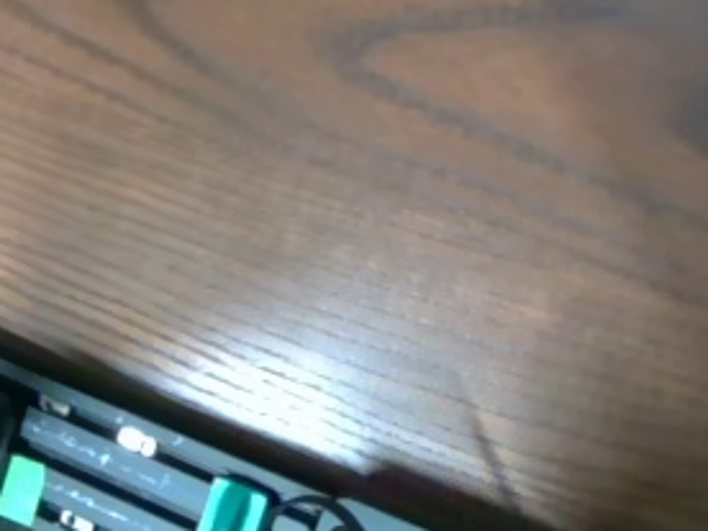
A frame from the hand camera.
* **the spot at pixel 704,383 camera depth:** 301 millimetres.
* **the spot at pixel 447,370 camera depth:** 319 millimetres.
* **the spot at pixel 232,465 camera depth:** 314 millimetres.
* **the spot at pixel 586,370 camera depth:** 309 millimetres.
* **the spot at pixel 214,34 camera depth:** 344 millimetres.
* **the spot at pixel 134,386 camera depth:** 344 millimetres.
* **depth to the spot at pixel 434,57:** 325 millimetres.
